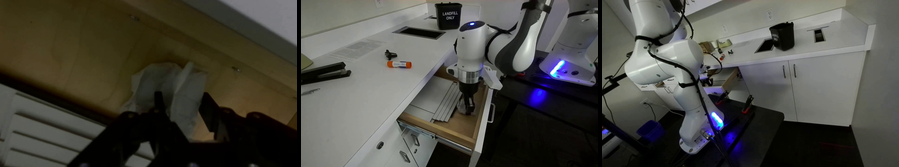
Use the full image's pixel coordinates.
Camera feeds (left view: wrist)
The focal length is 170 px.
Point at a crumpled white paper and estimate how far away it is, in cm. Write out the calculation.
Position in the image: (160, 77)
Edge pixels: (131, 81), (200, 103)
Apparent size = sqrt((200 - 131)^2 + (103 - 81)^2) = 72 px
Real size ≈ 7.0 cm
Depth = focal length * real size / apparent size = 170 * 7.0 / 72 = 16.5 cm
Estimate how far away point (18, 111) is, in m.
0.16
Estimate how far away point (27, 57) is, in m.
0.15
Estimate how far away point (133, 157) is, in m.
0.18
